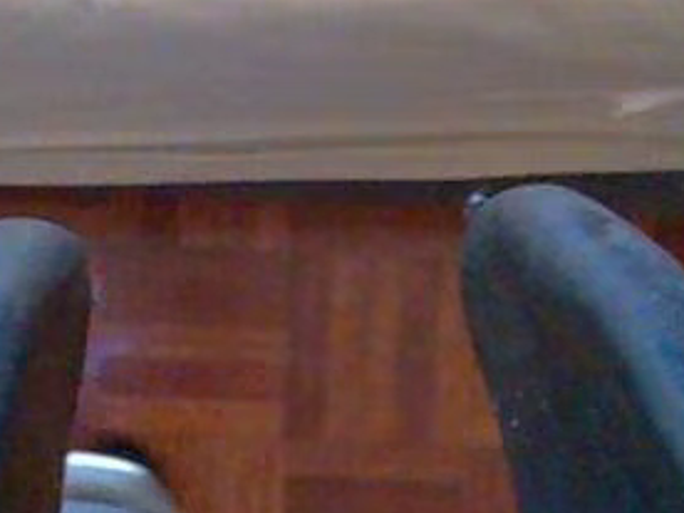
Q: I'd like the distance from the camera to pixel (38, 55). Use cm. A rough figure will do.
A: It's 33 cm away.
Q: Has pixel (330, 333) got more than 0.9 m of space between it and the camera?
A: no
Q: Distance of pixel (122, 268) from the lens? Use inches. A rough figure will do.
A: I'd estimate 27 in.
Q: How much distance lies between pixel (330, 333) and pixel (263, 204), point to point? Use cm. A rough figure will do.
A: Around 10 cm.
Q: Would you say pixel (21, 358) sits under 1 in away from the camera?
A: no
